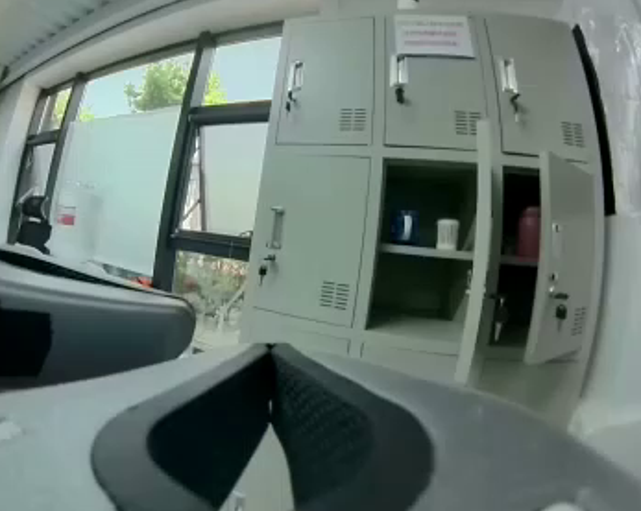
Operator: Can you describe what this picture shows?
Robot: A robot's gripper is in front of a grey metal locker cabinet with two doors open, beside large windows with greenery outside.
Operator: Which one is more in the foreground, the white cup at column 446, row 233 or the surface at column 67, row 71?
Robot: The white cup at column 446, row 233
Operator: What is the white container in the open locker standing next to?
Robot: The white container is next to a blue cup.
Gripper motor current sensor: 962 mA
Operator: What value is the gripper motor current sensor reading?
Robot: The gripper motor current sensor reads 962 mA.
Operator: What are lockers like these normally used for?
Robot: Storing belongings
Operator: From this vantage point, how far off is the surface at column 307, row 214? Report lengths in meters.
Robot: 0.704m
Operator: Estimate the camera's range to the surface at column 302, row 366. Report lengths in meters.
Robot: 0.099m
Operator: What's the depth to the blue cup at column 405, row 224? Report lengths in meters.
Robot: 0.711m
